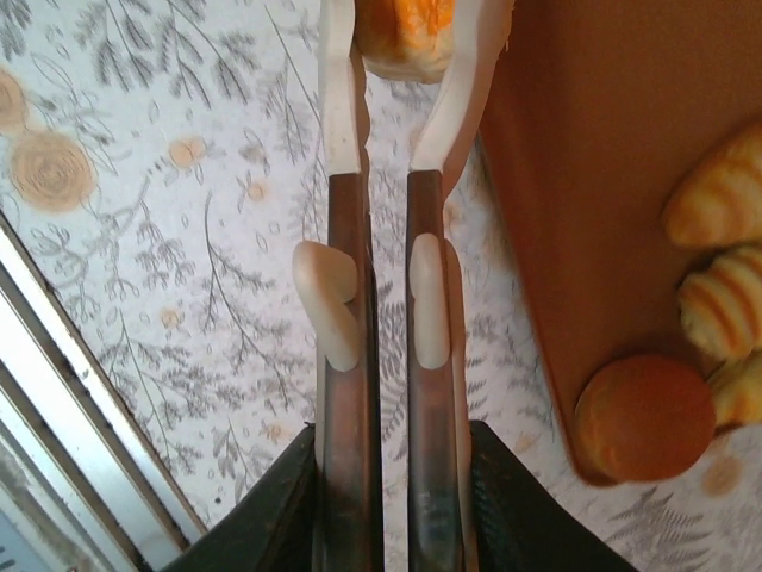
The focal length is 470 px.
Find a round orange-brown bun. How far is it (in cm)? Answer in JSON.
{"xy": [644, 416], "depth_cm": 29.2}
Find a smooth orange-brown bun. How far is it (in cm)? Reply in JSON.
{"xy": [389, 30], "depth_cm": 10.6}
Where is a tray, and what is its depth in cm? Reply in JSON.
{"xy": [612, 94], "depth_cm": 27.9}
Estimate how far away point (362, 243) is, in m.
0.088
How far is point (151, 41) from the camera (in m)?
0.231
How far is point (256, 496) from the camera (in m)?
0.065
